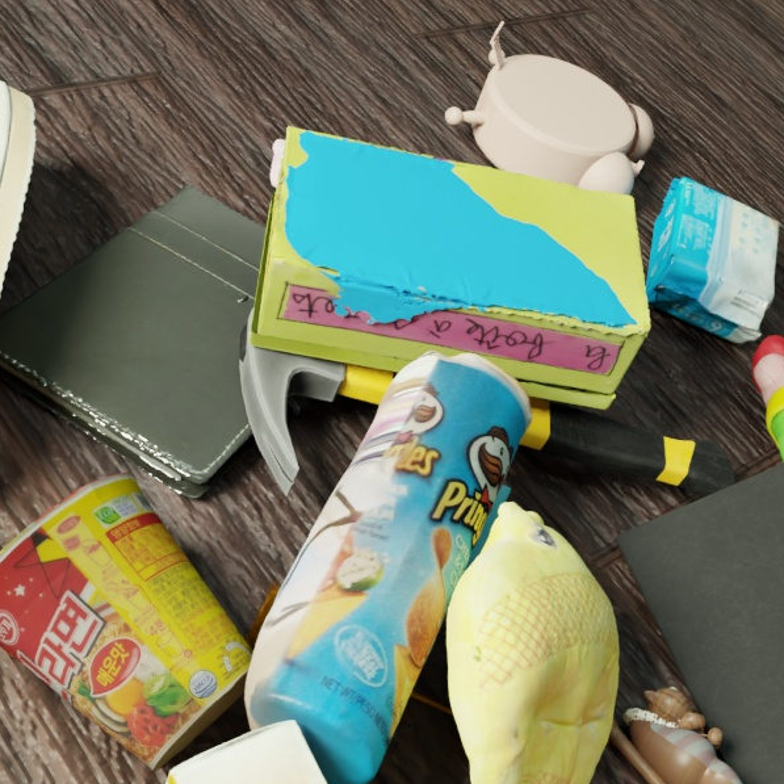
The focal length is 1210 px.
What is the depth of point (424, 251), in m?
0.672
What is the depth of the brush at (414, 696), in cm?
63.0
